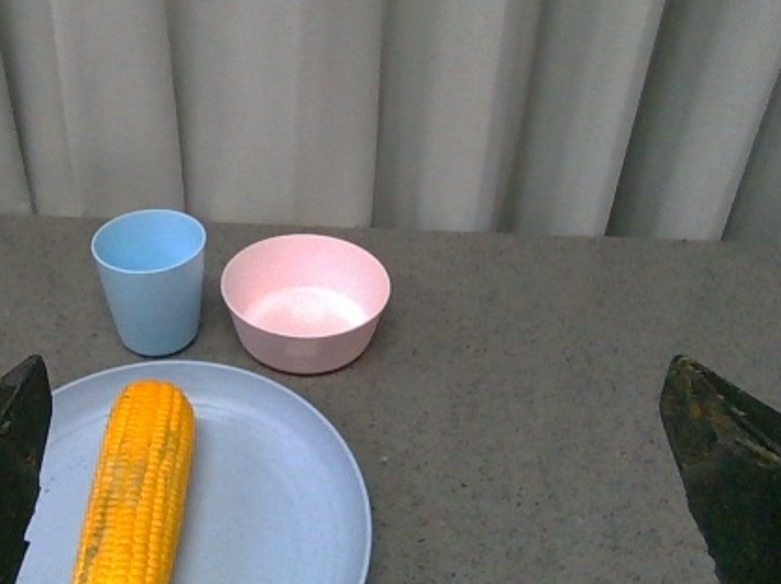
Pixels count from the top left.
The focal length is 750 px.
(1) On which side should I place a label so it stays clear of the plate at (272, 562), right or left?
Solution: right
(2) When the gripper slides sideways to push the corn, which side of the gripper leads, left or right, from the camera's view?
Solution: left
